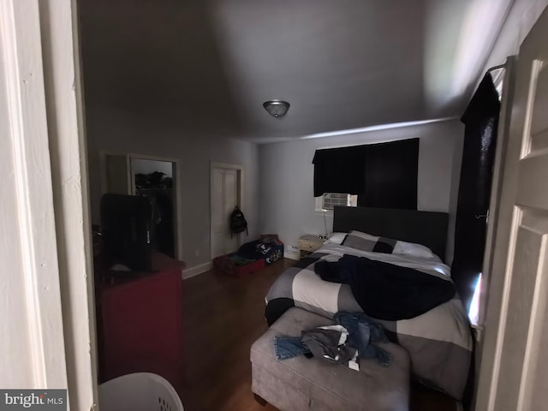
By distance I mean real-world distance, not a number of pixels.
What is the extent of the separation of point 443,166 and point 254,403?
11.5ft

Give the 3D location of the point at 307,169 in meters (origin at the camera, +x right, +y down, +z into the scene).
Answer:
(0.64, -0.67, 4.34)

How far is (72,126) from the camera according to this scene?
1.23ft

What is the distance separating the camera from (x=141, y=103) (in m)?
2.39

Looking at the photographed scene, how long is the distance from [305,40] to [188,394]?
2503mm

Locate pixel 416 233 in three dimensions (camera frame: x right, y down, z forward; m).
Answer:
(2.02, 0.39, 3.26)

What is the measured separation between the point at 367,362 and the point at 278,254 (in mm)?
3077

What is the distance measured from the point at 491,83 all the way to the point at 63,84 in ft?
6.22

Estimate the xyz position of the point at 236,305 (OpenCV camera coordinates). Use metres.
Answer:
(-0.46, 1.24, 2.87)

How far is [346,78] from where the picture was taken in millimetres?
1835

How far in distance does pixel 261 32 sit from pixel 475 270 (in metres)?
2.01

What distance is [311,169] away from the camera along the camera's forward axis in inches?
169

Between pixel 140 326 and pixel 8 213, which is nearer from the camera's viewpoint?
pixel 8 213

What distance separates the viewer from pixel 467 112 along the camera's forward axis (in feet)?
6.45

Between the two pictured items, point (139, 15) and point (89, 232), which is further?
point (139, 15)

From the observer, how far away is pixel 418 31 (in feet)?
4.20

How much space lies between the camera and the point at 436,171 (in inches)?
127

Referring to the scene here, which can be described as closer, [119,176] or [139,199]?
[139,199]

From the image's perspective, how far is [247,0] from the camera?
1.08 meters

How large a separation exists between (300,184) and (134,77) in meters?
3.13

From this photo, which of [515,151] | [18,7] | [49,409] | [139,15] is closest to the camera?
[18,7]

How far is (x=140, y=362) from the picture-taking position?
1337 millimetres

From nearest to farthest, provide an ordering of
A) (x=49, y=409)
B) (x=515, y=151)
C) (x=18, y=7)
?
(x=18, y=7) → (x=49, y=409) → (x=515, y=151)
